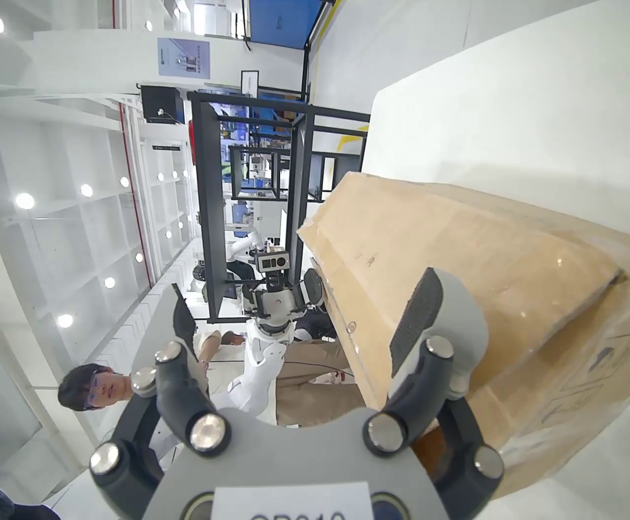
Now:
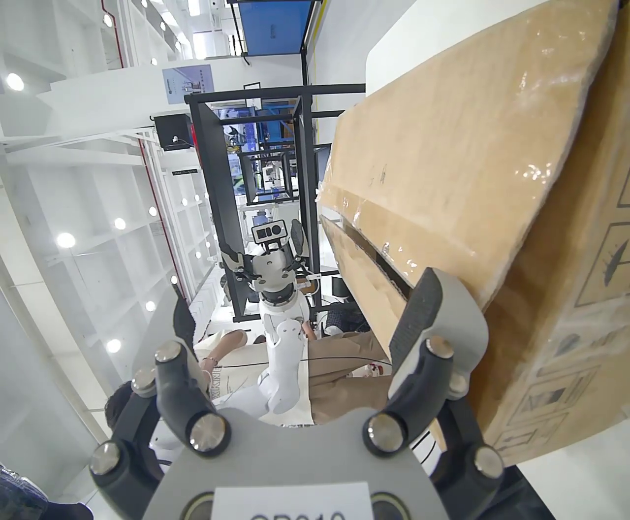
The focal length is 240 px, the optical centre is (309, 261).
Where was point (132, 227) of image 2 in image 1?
[99, 196]
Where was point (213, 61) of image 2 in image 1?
[213, 39]
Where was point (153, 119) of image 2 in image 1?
[140, 87]
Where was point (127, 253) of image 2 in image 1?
[90, 223]
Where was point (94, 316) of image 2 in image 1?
[47, 287]
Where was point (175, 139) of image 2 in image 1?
[160, 111]
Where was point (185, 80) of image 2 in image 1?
[181, 53]
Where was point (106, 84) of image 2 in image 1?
[94, 42]
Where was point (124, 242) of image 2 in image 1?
[89, 210]
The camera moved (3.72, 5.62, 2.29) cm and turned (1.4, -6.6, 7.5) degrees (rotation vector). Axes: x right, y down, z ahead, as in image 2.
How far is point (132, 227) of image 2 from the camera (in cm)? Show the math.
In image 1: (99, 196)
Lens distortion: too large to triangulate
Depth ≈ 428.8 cm
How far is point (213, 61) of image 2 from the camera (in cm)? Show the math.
In image 1: (213, 39)
Lens distortion: too large to triangulate
Depth ≈ 272.5 cm
